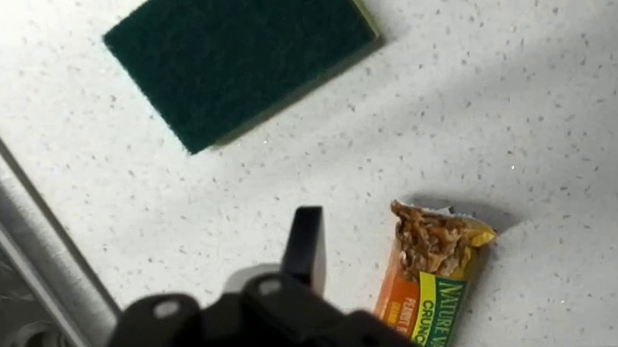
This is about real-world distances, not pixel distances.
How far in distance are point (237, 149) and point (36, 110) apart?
111mm

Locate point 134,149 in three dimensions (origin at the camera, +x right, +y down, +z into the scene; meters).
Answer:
(-0.092, -0.013, 0.323)

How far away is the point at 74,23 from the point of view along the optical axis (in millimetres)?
303

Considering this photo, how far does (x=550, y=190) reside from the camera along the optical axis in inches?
10.95

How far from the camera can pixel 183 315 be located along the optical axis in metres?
0.11

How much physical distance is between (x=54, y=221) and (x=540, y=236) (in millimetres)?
271

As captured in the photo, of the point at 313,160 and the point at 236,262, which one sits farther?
the point at 236,262

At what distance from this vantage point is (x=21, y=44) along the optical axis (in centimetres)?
31.5

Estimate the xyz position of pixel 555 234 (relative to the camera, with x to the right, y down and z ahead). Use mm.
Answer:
(125, 31, 286)

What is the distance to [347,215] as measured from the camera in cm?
30.9

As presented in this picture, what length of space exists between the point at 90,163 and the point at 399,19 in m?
0.18

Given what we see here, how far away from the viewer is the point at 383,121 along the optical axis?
285 mm

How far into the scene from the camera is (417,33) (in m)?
0.27

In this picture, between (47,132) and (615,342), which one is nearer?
(615,342)

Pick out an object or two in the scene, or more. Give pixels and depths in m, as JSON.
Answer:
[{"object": "candy bar", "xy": [431, 278], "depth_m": 0.282}]

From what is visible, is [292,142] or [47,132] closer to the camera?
[292,142]

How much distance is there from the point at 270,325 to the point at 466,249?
19.5 centimetres

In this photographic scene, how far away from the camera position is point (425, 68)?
0.27 metres
